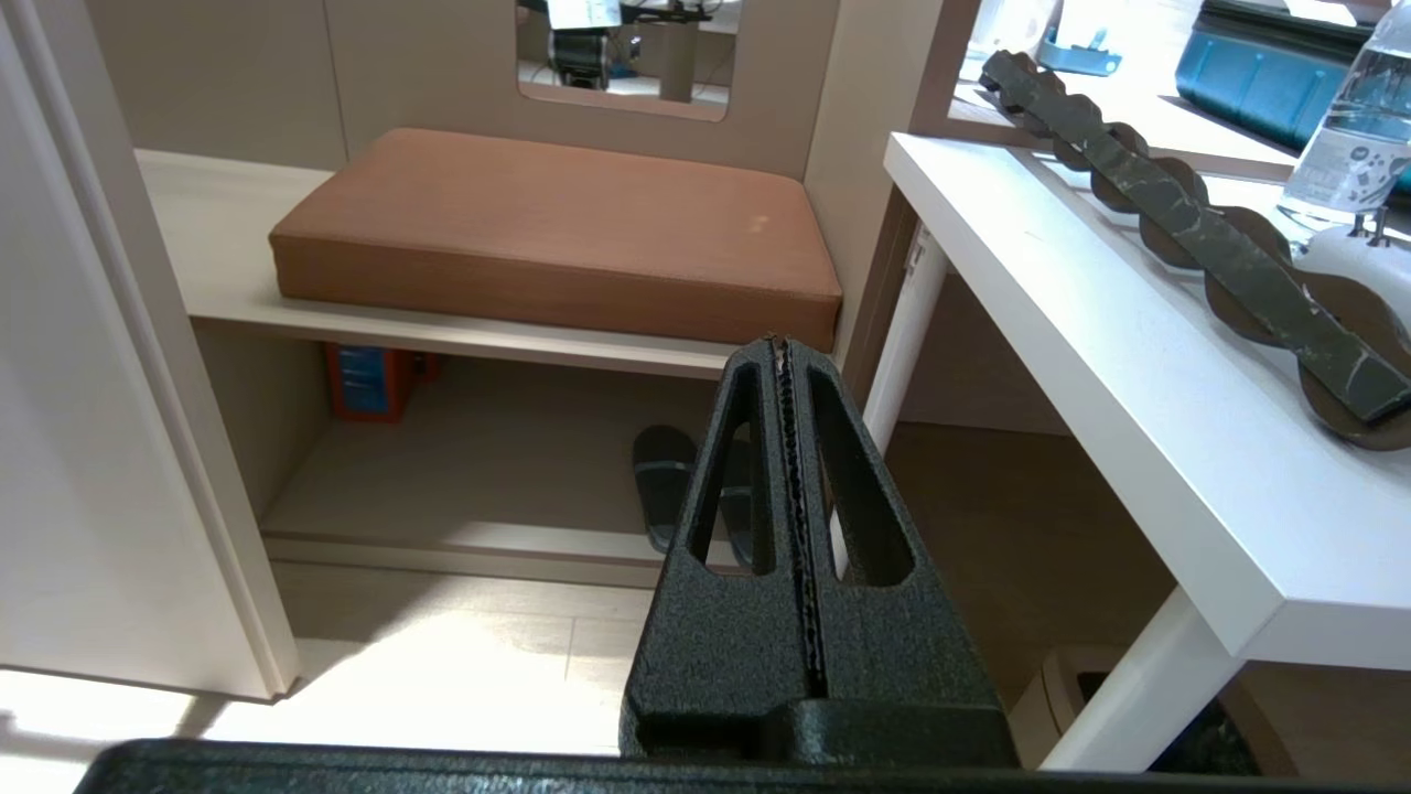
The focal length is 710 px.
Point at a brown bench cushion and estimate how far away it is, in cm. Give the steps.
Pixel: (467, 224)
Edge pixels: (295, 207), (830, 263)
Size in the image = sqrt((830 - 295)^2 + (263 - 207)^2) = 538 px
Actual size ≈ 64.7 cm
Distance = focal length * actual size / size in the image = 710 * 64.7 / 538 = 85.4 cm
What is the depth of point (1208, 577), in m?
0.264
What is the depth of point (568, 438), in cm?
120.3
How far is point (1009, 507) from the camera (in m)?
1.288
